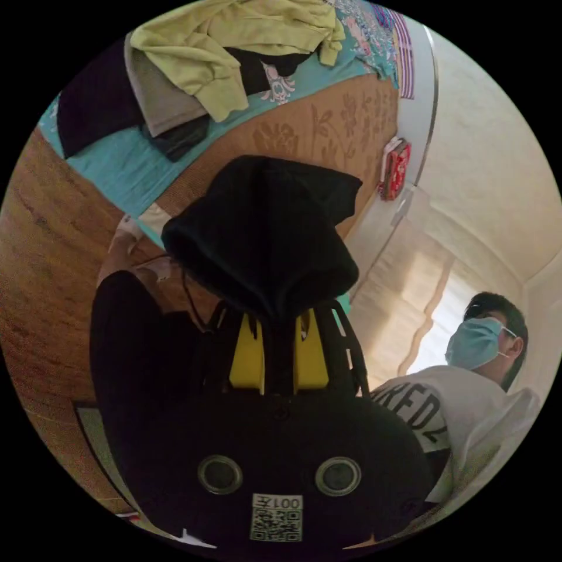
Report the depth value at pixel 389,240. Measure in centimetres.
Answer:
112.7 centimetres
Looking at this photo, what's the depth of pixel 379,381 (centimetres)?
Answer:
92.1 centimetres
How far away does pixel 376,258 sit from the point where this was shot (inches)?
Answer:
43.8 inches
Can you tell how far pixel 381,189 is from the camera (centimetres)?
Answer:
113.6 centimetres
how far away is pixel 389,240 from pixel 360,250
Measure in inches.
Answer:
11.0 inches
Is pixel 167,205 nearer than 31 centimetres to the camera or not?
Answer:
Yep
